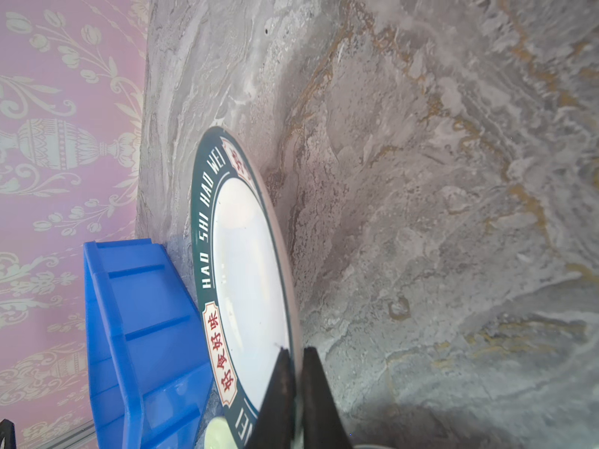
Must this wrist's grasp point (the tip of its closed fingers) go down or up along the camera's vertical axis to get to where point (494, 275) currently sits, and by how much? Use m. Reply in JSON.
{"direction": "up", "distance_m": 0.028}

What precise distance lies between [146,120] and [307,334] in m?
0.412

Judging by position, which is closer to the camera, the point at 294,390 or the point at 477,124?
the point at 294,390

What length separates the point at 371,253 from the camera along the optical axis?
0.500ft

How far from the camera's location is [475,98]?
0.364ft

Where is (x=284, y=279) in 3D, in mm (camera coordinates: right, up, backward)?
(-5, -17, -82)

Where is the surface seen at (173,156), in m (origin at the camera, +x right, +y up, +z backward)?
(-0.176, 0.089, -0.347)

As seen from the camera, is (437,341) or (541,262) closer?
(541,262)

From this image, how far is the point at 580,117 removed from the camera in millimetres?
91

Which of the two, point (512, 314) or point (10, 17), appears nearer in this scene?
point (512, 314)

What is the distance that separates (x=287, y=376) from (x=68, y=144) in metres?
0.534

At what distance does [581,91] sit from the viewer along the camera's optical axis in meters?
0.090

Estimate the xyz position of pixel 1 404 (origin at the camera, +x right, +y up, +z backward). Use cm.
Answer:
(-69.4, -39.2, -58.3)

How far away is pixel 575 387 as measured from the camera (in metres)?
0.099

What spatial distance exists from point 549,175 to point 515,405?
0.302ft

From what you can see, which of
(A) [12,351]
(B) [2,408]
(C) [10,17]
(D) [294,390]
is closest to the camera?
(D) [294,390]

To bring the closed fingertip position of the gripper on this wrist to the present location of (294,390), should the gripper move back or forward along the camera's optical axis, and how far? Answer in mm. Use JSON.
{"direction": "back", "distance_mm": 21}

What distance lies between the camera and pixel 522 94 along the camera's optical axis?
100mm

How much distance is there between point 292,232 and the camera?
0.198 meters

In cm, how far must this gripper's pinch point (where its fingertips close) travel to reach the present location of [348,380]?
9.9

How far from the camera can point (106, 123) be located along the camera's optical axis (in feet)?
1.409

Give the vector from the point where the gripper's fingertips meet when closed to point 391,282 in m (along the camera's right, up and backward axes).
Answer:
(0.055, 0.018, -0.050)

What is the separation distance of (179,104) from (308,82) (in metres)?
0.225

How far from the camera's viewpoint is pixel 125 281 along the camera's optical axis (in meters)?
0.318

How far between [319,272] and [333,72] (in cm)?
12.5

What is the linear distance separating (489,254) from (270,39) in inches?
7.88

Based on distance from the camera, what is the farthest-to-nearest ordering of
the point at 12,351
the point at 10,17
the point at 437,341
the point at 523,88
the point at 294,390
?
1. the point at 12,351
2. the point at 10,17
3. the point at 437,341
4. the point at 523,88
5. the point at 294,390
